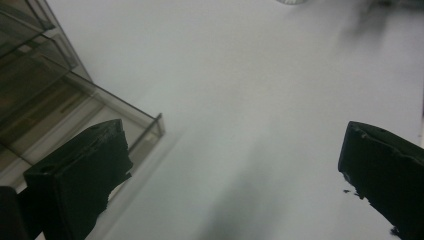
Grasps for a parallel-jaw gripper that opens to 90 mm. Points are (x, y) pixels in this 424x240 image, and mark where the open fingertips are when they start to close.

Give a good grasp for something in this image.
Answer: [[121, 128], [169, 151]]

